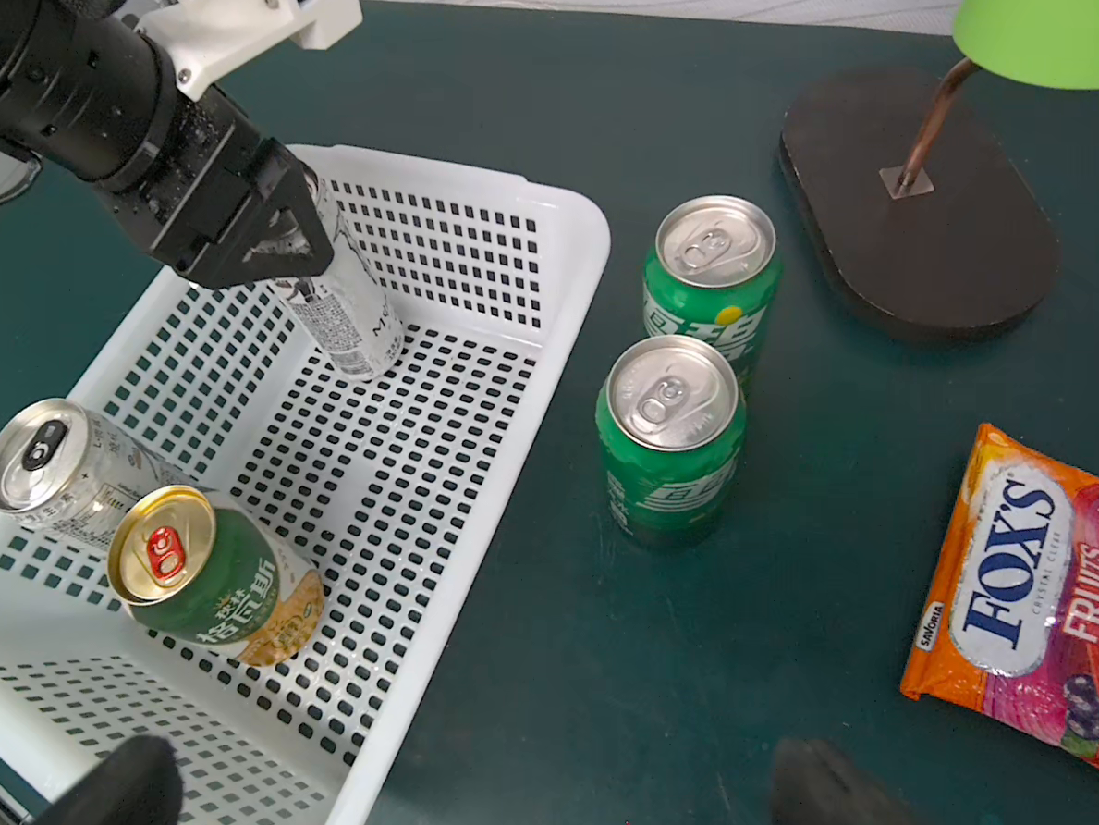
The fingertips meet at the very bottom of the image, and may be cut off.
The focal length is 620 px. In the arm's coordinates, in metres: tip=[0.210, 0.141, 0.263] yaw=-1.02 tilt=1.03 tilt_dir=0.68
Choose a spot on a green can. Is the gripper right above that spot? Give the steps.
Green can: at (668, 398)
Where the gripper would land: (572, 821)
Gap right in the picture ≈ 0.062 m
Gap up in the picture ≈ 0.149 m
Picture right, in the arm's axes = (cos(yaw), sin(yaw)) = (cos(-1.02), sin(-1.02)) = (0.523, -0.852)
Picture up, in the arm's axes = (-sin(yaw), cos(yaw)) = (0.852, 0.523)
Move = gap right * picture right + gap up * picture up = 0.062 * (0.523, -0.852) + 0.149 * (0.852, 0.523) = (0.159, 0.025) m
Goal = tip + move = (0.210, 0.141) + (0.159, 0.025) = (0.369, 0.166) m
Length of the move = sqrt(0.159^2 + 0.025^2) = 0.161 m
Lined up (within 0.02 m)? 0.161 >= 0.02, so no
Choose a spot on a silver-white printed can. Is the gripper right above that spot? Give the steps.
Silver-white printed can: at (65, 467)
Where the gripper would land: (572, 821)
Gap right in the picture ≈ -0.207 m
Gap up in the picture ≈ 0.125 m
Picture right, in the arm's axes = (cos(yaw), sin(yaw)) = (cos(-1.02), sin(-1.02)) = (0.523, -0.852)
Picture up, in the arm's axes = (-sin(yaw), cos(yaw)) = (0.852, 0.523)
Move = gap right * picture right + gap up * picture up = -0.207 * (0.523, -0.852) + 0.125 * (0.852, 0.523) = (-0.002, 0.242) m
Goal = tip + move = (0.210, 0.141) + (-0.002, 0.242) = (0.208, 0.383) m
Length of the move = sqrt((-0.002)^2 + 0.242^2) = 0.242 m
Lined up (within 0.02 m)? 0.242 >= 0.02, so no
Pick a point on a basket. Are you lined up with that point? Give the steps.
Basket: at (379, 471)
Where the gripper would land: (572, 821)
Gap right in the picture ≈ -0.112 m
Gap up in the picture ≈ 0.190 m
Picture right, in the arm's axes = (cos(yaw), sin(yaw)) = (cos(-1.02), sin(-1.02)) = (0.523, -0.852)
Picture up, in the arm's axes = (-sin(yaw), cos(yaw)) = (0.852, 0.523)
Move = gap right * picture right + gap up * picture up = -0.112 * (0.523, -0.852) + 0.190 * (0.852, 0.523) = (0.103, 0.195) m
Goal = tip + move = (0.210, 0.141) + (0.103, 0.195) = (0.313, 0.336) m
Length of the move = sqrt(0.103^2 + 0.195^2) = 0.221 m
Lined up (within 0.02 m)? 0.221 >= 0.02, so no
